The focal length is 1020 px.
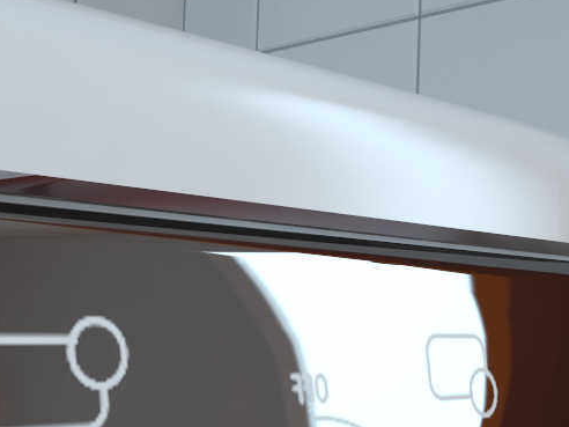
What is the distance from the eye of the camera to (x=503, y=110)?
2.43 feet

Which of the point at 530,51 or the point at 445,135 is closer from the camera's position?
the point at 445,135

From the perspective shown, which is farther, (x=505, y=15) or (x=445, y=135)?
(x=505, y=15)

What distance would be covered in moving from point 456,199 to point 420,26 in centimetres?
62

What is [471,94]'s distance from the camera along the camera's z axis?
763 millimetres

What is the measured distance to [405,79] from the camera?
2.66ft

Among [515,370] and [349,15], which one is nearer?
[515,370]

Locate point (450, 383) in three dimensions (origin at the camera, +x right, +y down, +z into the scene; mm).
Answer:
(32, 33, 198)

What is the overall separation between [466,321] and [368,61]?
651 mm

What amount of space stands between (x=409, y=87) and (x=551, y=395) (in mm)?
598

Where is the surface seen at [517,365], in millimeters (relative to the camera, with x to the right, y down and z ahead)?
(49, 32, 216)

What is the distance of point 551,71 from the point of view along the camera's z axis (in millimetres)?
716

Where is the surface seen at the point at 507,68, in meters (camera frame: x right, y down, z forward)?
(0.16, -0.10, 0.74)

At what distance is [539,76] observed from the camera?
723mm

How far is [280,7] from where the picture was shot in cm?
92

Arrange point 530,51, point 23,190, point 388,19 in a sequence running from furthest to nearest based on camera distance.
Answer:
1. point 388,19
2. point 530,51
3. point 23,190

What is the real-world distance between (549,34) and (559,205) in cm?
51

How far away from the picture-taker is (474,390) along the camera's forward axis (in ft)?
0.66

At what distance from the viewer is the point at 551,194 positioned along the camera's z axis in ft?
0.78

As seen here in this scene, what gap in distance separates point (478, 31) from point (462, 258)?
0.58 m

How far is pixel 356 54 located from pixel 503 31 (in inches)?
5.6

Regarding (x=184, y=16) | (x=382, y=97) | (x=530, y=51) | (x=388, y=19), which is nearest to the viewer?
(x=382, y=97)

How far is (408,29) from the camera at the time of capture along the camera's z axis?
0.81 metres
